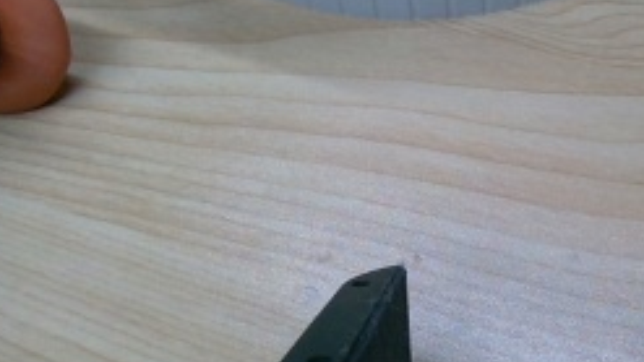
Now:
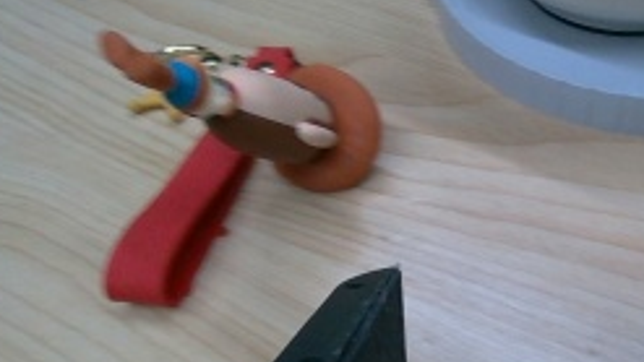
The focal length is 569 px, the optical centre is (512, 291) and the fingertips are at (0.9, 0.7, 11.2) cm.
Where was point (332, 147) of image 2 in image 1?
out of view
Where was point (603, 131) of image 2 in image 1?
[360, 18]
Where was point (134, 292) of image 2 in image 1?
out of view
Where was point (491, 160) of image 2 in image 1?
[224, 60]
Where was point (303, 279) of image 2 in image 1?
out of view
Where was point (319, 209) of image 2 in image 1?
[1, 134]
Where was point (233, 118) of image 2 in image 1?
out of view
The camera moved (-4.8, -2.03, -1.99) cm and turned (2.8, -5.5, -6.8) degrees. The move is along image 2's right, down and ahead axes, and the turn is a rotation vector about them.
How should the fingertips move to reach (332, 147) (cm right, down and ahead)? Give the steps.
Same point in image 1: out of view, so can't triangulate
Depth ≈ 16.5 cm
Right of the camera = (x - centre x) * depth / focal length = (332 - 512) * 16.5 / 569 = -5.2 cm
Down from the camera = (y - centre y) * depth / focal length = (147 - 291) * 16.5 / 569 = -4.2 cm
Offset = (right, down, depth) - fingertips = (-5.2, -4.2, 16.5) - (0.9, 0.7, 11.2) = (-6.1, -4.9, 5.3) cm
Would the fingertips close on that exact spot? no
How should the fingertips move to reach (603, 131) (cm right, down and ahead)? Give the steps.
Same point in image 1: (360, 18)
Lens distortion: small
Corrected for the turn = (360, 18) rotated by (-2.8, 5.5, 6.8) degrees = (450, 44)
Parallax in x = 450 - 603 = -153 px
Pixels from centre = 450 - 512 = -62 px
Depth = (focal length * move right - pixels from centre * move ahead) / parallax = (569 * (-4.8) - (-62) * (-1.99)) / (-153) = (-2731.2 - 123.38) / (-153) = -2854.58 / (-153) = 18.7 cm
Right of the camera = (x - centre x) * depth / focal length = (603 - 512) * 18.7 / 569 = 3.0 cm
Down from the camera = (y - centre y) * depth / focal length = (131 - 291) * 18.7 / 569 = -5.3 cm
Offset = (right, down, depth) - fingertips = (3.0, -5.3, 18.7) - (0.9, 0.7, 11.2) = (2.1, -6.0, 7.5) cm
Would the fingertips close on that exact spot? no
